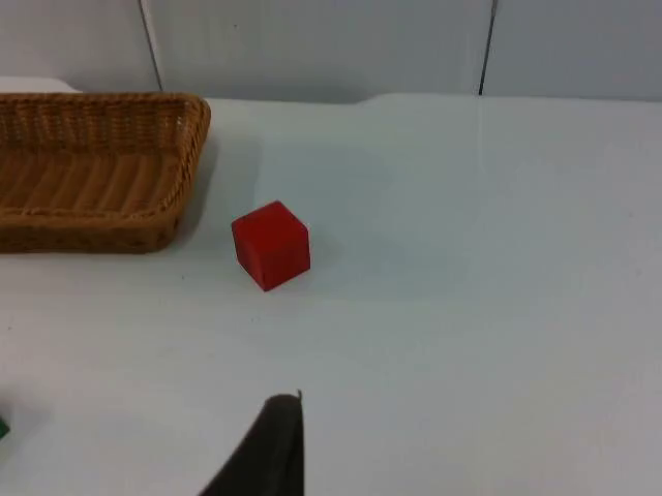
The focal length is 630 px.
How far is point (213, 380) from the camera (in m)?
0.487
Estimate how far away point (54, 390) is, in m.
0.485
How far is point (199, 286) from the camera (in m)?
0.556
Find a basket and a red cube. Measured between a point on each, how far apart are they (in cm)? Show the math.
Basket: at (98, 221), depth ≈ 52.6 cm
Red cube: at (271, 245), depth ≈ 52.0 cm
Difference across the image ≈ 14.5 cm
Depth difference = 52.6 − 52.0 = 0.6 cm
Distance = √(difference across the image² + depth difference²) = √(14.5² + 0.6²) = 14.5 cm
